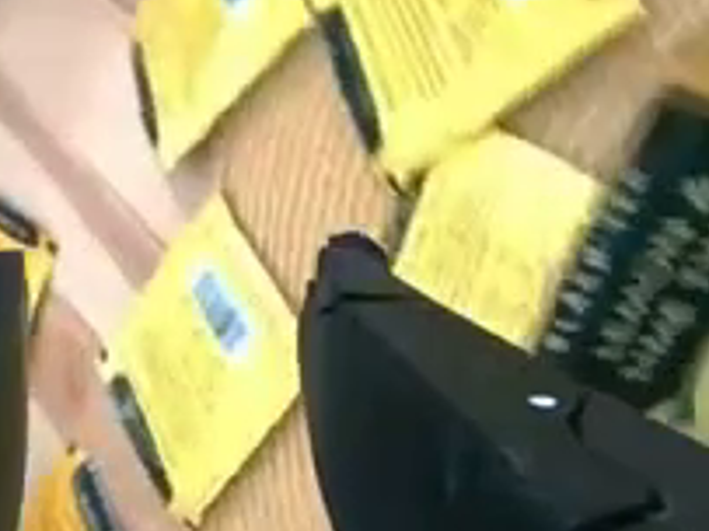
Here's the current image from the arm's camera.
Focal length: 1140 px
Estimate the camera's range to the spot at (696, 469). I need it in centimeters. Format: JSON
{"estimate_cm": 7.3}
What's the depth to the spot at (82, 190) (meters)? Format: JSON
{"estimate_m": 0.385}
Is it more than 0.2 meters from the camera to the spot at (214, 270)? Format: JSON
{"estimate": true}
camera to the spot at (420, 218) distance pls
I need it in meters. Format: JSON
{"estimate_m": 0.268}
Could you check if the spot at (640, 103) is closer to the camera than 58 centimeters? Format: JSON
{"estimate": true}
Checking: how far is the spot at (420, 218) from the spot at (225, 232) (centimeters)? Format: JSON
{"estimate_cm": 6.8}
